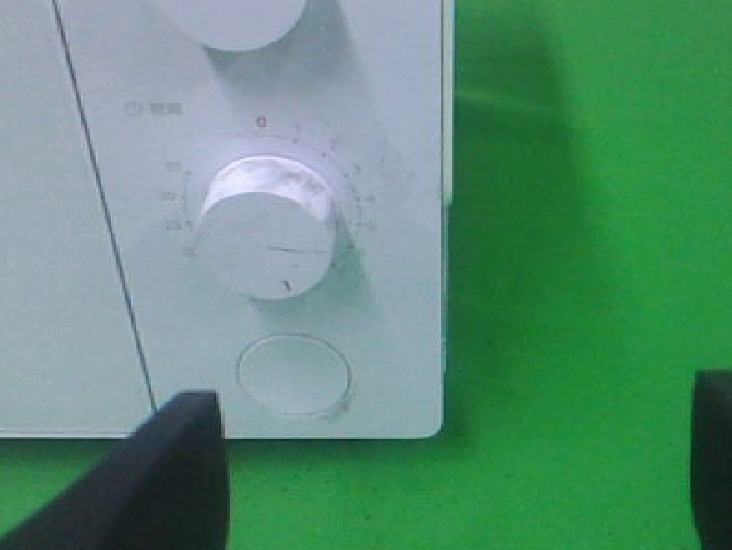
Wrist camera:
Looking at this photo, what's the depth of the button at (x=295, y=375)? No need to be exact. The button at (x=295, y=375) sits about 29 centimetres away.
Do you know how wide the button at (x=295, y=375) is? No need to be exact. Close to 4 centimetres.
